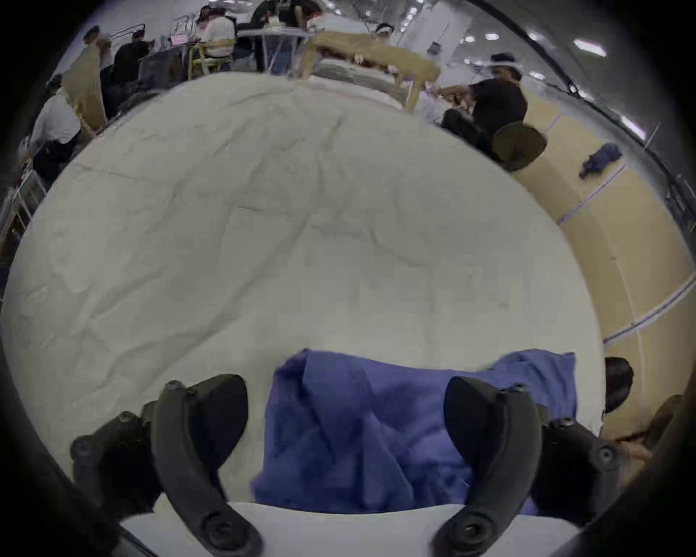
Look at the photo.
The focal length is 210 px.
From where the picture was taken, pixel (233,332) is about 4.5 inches away.
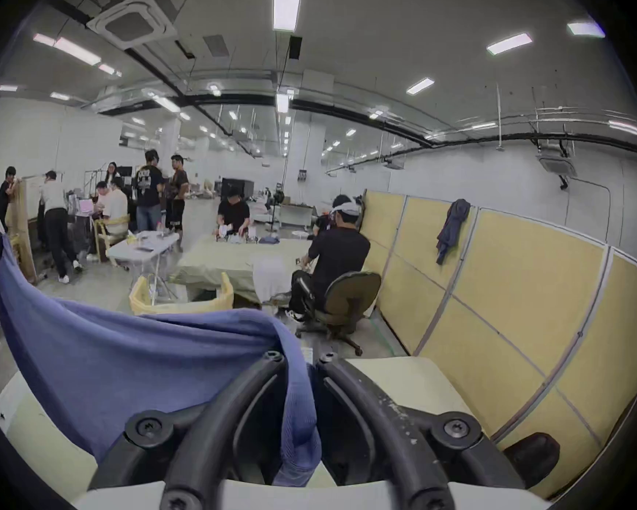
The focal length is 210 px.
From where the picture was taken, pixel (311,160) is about 228.5 inches away.
